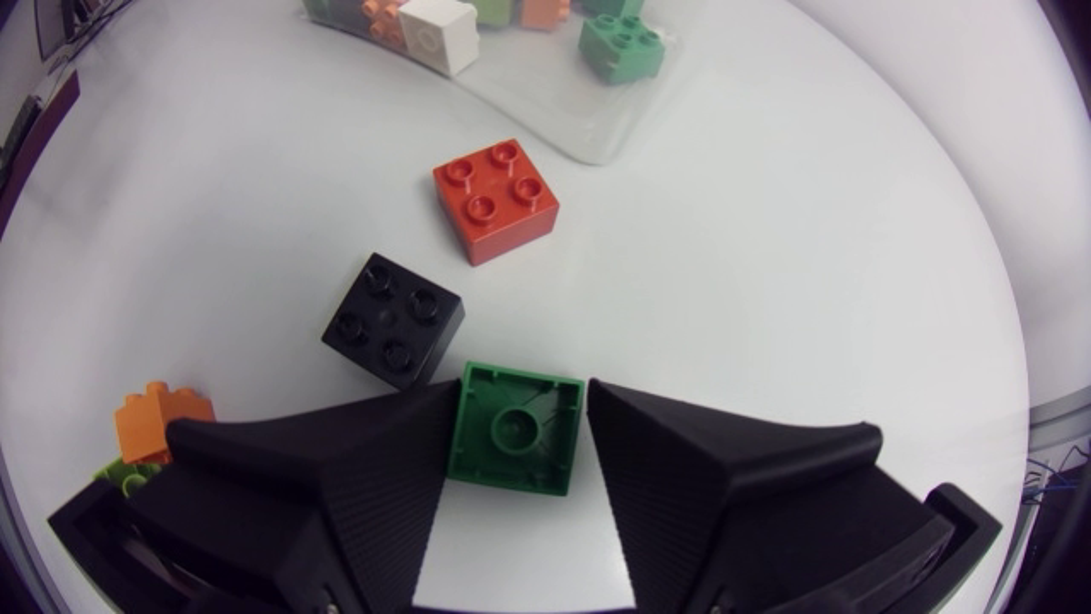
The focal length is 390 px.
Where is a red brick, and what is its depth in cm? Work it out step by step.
Pixel: (496, 202)
Edges: (449, 219), (541, 178)
Apparent span = √((541 − 449)² + (219 − 178)²) = 101 px
Actual span ≈ 3.2 cm
Distance from the camera = focal length × actual span / apparent span = 390 × 3.2 / 101 = 12.4 cm
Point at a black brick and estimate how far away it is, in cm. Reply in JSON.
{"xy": [392, 319], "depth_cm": 10.5}
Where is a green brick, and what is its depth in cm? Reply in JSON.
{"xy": [517, 425], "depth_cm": 11.3}
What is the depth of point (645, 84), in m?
0.17
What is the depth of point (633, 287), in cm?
13.5
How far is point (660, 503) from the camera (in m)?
0.07
